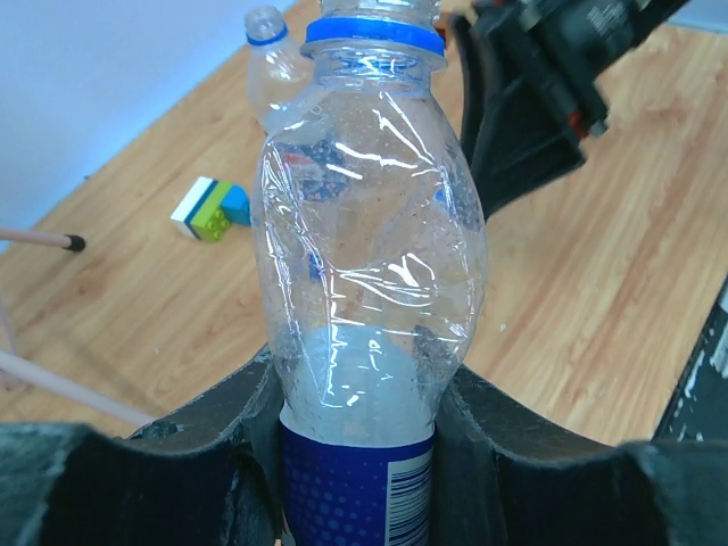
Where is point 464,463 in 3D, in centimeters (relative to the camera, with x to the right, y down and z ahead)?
(1.6, 2.9, 7.6)

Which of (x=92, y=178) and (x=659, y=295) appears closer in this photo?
(x=659, y=295)

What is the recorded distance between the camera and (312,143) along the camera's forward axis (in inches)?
3.73

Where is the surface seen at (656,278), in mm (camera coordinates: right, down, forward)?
(260, 5, 434)

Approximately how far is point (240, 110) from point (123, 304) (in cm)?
31.2

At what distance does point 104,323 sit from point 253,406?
50.6 centimetres

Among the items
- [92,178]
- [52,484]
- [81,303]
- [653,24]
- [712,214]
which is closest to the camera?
[52,484]

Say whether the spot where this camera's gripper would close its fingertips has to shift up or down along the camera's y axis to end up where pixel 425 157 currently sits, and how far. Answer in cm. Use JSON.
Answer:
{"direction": "up", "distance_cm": 4.1}

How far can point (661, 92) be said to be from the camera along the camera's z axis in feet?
1.821

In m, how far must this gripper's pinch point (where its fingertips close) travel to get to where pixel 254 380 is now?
0.055

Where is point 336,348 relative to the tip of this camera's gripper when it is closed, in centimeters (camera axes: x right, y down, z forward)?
(-0.4, -0.5, -5.8)

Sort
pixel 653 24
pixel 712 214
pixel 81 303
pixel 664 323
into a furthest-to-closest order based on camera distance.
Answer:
1. pixel 81 303
2. pixel 712 214
3. pixel 664 323
4. pixel 653 24

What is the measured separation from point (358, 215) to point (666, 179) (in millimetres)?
508

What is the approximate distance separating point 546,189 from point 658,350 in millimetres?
193

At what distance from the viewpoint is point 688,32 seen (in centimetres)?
60.0

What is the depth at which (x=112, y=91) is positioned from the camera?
2.159 ft

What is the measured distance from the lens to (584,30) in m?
0.259

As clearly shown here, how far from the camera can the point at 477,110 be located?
0.311 meters

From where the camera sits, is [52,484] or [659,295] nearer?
[52,484]

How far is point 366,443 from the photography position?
0.090 meters

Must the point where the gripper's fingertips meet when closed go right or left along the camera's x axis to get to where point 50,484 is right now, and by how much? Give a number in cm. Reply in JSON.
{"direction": "left", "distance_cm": 1.9}

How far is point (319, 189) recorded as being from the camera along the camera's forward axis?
0.307 ft

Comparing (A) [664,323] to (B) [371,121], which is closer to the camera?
(B) [371,121]

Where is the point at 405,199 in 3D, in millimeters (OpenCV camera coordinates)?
(8, -14, 94)

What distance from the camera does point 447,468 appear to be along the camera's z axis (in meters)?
0.088

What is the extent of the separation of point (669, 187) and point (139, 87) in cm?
67.2
